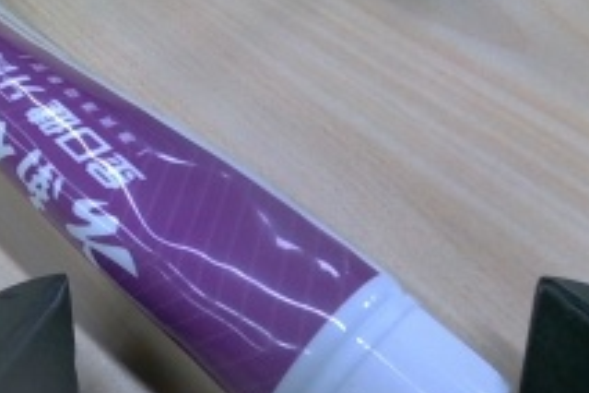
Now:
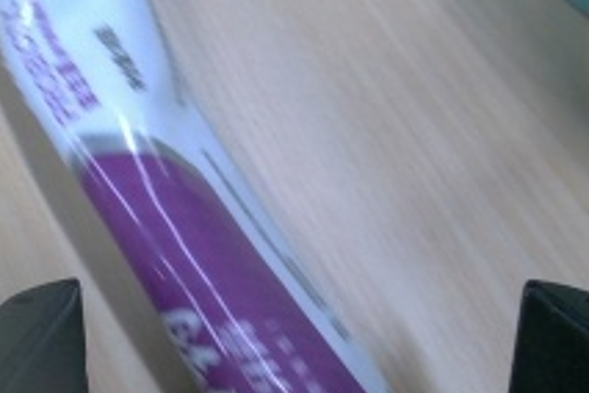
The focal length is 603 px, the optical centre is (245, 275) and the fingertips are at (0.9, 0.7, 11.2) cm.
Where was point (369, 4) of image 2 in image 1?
out of view
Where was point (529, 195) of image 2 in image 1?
[314, 12]
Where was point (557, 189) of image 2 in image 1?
[338, 4]
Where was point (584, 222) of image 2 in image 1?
[370, 21]
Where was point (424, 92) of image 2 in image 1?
out of view
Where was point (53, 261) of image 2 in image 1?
out of view
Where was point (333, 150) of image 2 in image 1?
[125, 18]
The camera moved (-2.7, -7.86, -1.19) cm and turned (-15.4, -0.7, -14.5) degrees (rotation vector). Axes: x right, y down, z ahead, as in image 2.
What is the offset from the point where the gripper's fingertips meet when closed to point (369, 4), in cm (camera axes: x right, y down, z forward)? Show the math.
Match in image 1: out of view, so can't triangulate
Depth ≈ 15.1 cm
Right of the camera = (x - centre x) * depth / focal length = (369 - 245) * 15.1 / 603 = 3.1 cm
Down from the camera = (y - centre y) * depth / focal length = (4 - 275) * 15.1 / 603 = -6.8 cm
From the fingertips = (right, down, depth) - fingertips = (3.1, -6.8, 15.1) - (0.9, 0.7, 11.2) = (2.2, -7.5, 3.9) cm
If I closed now, would that point be between the fingertips? no
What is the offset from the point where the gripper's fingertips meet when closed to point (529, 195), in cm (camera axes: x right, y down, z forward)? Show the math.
Match in image 1: (314, 12)
Lens distortion: small
Without the rotation = (314, 12) rotated by (15.4, 0.7, 14.5) degrees = (432, -178)
Disparity in y = -178 - 195 = -373 px
Pixels from centre = -178 - 275 = -453 px
Depth = (focal length * move down - pixels from centre * move ahead) / disparity = (603 * (-7.86) - (-453) * (-1.19)) / (-373) = (-4739.58 - 539.07) / (-373) = -5278.65 / (-373) = 14.2 cm
Right of the camera = (x - centre x) * depth / focal length = (529 - 245) * 14.2 / 603 = 6.7 cm
Down from the camera = (y - centre y) * depth / focal length = (195 - 275) * 14.2 / 603 = -1.9 cm
From the fingertips = (right, down, depth) - fingertips = (6.7, -1.9, 14.2) - (0.9, 0.7, 11.2) = (5.8, -2.6, 3.0) cm
If I closed now, would that point be between the fingertips? no
